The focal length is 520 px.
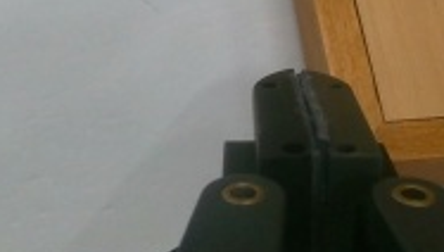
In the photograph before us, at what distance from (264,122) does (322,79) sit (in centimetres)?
1.9

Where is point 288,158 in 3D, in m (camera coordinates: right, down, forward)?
(0.010, 0.005, 0.076)

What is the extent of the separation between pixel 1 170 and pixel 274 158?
6.8cm

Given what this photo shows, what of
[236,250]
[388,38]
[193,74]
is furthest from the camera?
[193,74]

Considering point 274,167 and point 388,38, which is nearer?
point 274,167

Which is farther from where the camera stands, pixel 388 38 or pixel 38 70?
pixel 38 70

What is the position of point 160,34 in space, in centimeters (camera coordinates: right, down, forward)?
(-1.5, -2.3, 13.1)

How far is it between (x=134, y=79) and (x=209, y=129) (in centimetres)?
2.3

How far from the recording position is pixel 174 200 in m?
0.112

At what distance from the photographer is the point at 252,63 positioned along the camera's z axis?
12.8cm

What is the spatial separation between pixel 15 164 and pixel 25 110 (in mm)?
14

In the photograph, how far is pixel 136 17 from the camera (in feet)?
0.439

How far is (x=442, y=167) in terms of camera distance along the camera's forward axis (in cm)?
9.9

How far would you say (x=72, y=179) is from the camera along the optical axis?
0.375 ft

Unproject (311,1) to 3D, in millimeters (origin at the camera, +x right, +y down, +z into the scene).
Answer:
(20, -27, 111)

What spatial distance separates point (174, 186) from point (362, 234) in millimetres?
50

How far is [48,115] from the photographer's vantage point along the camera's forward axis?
12.1 centimetres

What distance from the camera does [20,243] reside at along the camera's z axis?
10.9 centimetres

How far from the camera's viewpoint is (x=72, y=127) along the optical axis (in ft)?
0.394

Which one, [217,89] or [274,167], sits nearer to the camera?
[274,167]

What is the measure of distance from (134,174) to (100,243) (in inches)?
0.63

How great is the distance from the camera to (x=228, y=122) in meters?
0.121

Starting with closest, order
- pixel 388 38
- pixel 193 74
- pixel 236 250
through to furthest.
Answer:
pixel 236 250 → pixel 388 38 → pixel 193 74
